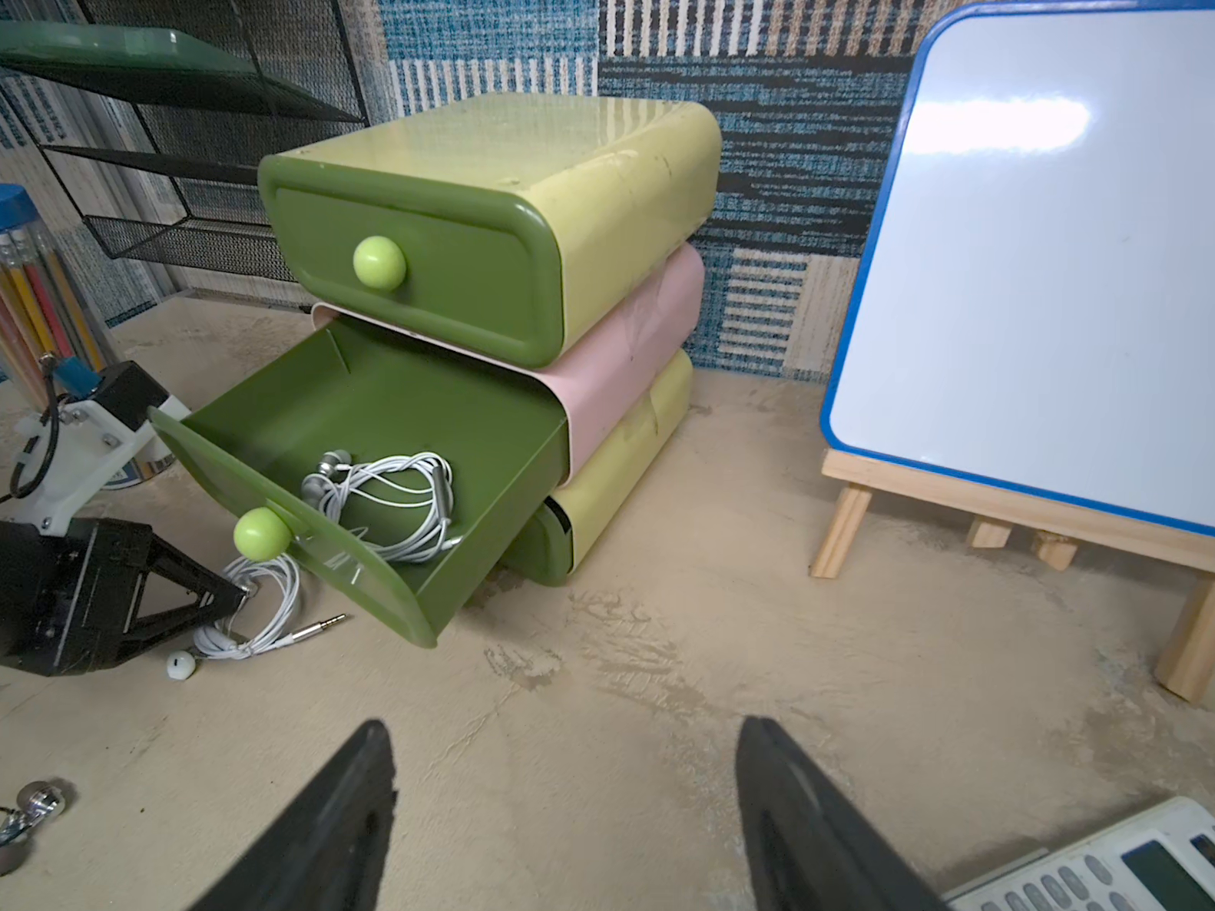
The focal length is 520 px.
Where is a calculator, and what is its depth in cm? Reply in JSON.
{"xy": [1162, 869], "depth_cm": 21.9}
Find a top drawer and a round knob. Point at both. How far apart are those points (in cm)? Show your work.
Top drawer: at (476, 222), depth ~ 22.0 cm
Round knob: at (379, 260), depth ~ 24.9 cm
Difference across the image ~ 5.2 cm
Depth difference = 24.9 - 22.0 = 2.9 cm
Straight-line distance = sqrt(difference across the image**2 + depth difference**2) = sqrt(5.2**2 + 2.9**2) = 6.0 cm
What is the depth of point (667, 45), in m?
0.440
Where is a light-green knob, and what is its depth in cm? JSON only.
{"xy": [261, 532], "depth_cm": 23.8}
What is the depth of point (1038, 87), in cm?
24.3
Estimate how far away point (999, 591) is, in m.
0.334
